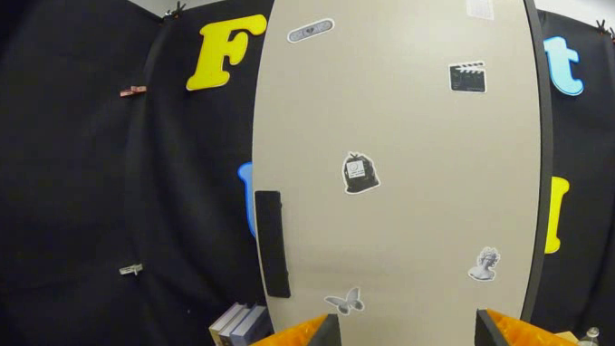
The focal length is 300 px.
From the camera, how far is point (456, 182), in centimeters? Somewhere near 26.0 centimeters.
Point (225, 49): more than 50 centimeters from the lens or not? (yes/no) yes
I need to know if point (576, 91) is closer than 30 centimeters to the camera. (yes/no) no
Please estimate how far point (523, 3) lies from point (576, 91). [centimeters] Around 65.7 centimeters.
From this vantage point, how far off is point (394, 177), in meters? Somewhere near 0.272 meters.
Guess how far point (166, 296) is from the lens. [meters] It's 0.824 meters away.
